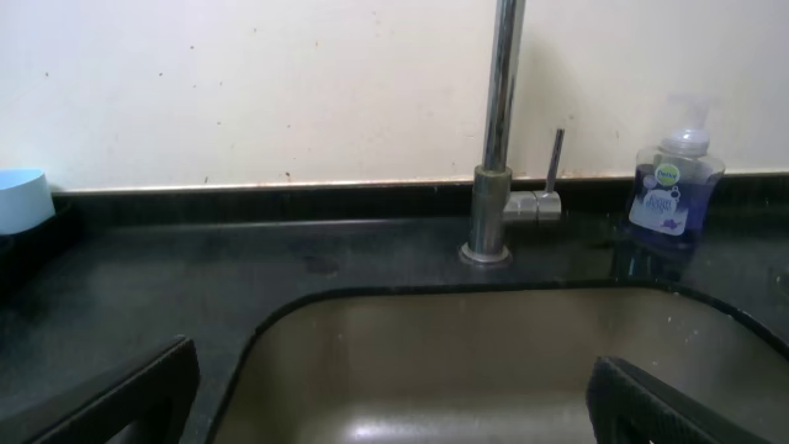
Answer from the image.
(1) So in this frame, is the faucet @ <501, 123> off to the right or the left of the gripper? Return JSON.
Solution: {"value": "right"}
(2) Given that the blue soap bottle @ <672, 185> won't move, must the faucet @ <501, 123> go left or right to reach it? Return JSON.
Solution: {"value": "right"}
